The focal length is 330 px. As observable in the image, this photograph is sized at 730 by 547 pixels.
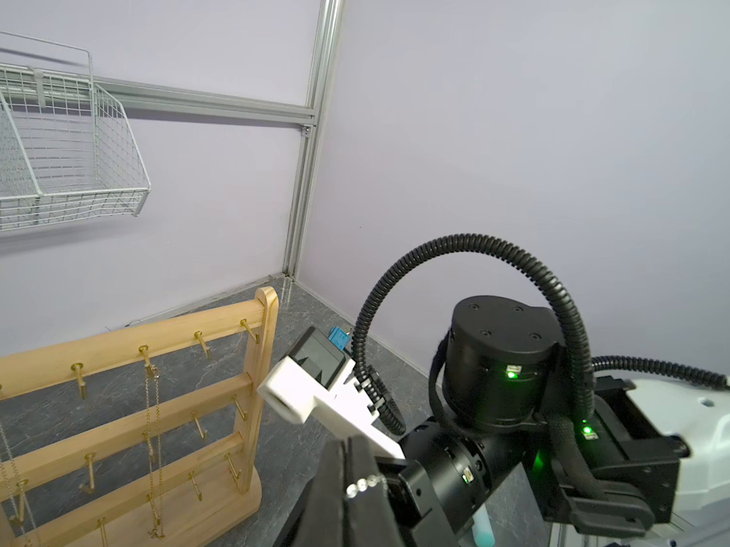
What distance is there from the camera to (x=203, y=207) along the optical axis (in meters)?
0.659

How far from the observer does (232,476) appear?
1.368ft

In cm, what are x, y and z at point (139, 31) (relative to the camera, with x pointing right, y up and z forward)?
(-33.2, 33.3, 45.2)

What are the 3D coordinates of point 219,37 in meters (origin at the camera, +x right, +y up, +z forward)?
(-0.253, 0.383, 0.547)

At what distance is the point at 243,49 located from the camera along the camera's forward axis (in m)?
0.588

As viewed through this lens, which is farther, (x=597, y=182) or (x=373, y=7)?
(x=373, y=7)

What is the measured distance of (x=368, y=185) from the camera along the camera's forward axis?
76.1cm

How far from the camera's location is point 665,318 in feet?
1.787

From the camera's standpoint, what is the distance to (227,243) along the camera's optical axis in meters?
0.744

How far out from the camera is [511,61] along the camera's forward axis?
0.574 metres

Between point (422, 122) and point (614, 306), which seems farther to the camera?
point (422, 122)

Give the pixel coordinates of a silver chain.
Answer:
[7,463]

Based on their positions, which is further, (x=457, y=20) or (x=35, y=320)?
(x=457, y=20)

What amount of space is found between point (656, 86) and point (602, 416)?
0.504m

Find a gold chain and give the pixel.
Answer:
[151,427]

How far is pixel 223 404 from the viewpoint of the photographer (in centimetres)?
32.7

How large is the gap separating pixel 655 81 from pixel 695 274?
265 mm

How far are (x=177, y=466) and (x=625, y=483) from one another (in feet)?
1.245

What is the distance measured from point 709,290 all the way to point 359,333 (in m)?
0.589
